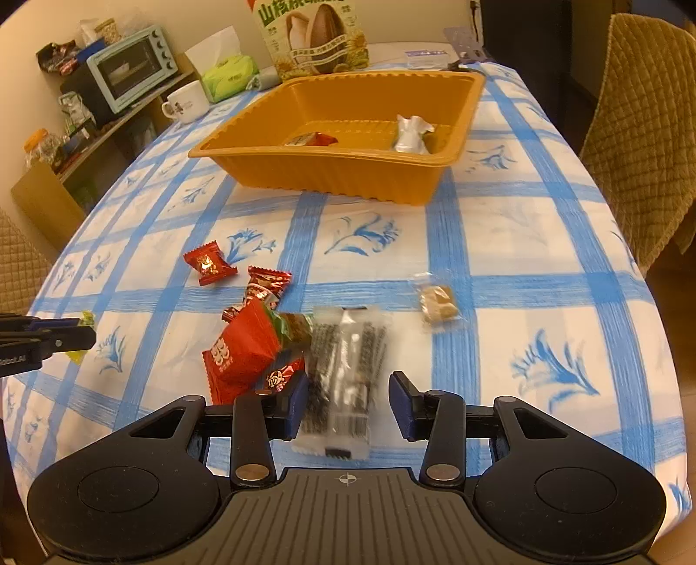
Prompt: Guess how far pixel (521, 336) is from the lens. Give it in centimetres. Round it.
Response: Close to 18 centimetres.

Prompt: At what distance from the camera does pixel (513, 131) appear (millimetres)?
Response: Roughly 311 millimetres.

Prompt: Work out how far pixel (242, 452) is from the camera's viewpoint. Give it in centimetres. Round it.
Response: Maybe 6 centimetres.

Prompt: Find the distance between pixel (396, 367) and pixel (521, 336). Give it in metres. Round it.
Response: Around 0.08 metres.

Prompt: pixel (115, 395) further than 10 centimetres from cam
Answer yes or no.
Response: yes

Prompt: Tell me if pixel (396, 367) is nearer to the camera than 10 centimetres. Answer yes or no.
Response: no

